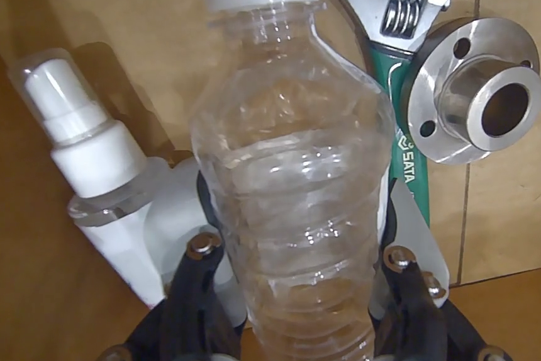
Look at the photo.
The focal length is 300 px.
Question: What gripper opening do I need for the round metal flange at pixel x=475, y=94, in millimeters? No need to be exact.
Answer: approximately 60 mm

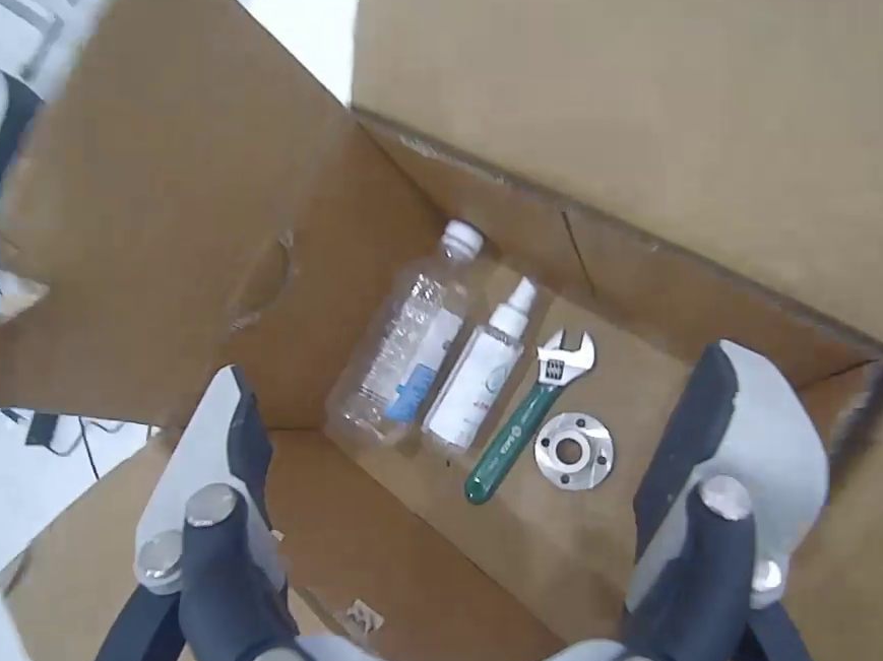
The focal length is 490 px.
Question: What gripper opening do I need for the metal flange at pixel x=574, y=447, in millimeters? No need to be exact.
Answer: approximately 58 mm

